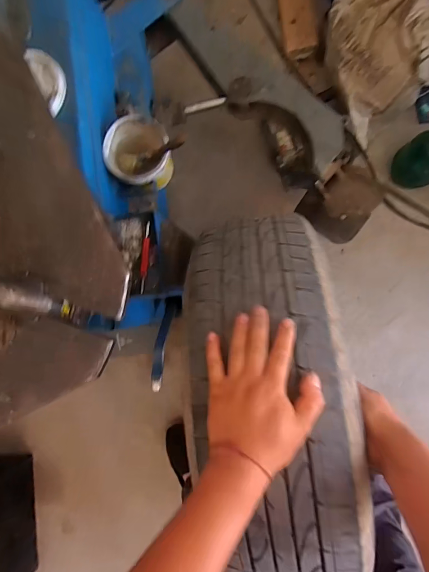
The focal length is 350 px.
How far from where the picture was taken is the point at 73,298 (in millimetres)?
408

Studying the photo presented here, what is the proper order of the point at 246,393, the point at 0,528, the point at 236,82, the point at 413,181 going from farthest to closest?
1. the point at 0,528
2. the point at 413,181
3. the point at 236,82
4. the point at 246,393

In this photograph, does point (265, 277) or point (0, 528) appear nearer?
point (265, 277)

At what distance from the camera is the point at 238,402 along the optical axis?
0.37 meters

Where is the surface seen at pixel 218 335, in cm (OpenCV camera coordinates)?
(0.5, 6.1, 43.1)

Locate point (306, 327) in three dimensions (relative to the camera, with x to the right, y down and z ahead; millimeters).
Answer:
(111, 49, 416)

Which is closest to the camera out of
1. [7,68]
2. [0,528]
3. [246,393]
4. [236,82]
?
[246,393]

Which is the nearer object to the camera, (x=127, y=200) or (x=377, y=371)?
(x=127, y=200)

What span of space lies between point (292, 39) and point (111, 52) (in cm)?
56.5

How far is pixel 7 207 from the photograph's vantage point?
40.5 centimetres

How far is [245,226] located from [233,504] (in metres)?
0.39

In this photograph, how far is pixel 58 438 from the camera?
3.841ft

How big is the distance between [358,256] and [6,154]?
895 mm

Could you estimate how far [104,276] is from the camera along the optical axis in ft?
1.31

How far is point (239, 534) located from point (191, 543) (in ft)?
0.15

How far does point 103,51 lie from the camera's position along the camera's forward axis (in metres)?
0.77

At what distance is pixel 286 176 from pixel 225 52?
0.34m

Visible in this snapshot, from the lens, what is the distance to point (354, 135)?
0.98 metres

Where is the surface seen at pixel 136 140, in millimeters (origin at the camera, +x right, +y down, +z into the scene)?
(-152, -283, 676)

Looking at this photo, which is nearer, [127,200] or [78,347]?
[78,347]

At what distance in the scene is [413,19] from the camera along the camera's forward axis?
831 millimetres

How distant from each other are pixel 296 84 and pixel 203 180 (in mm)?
468

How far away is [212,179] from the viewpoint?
3.812 feet
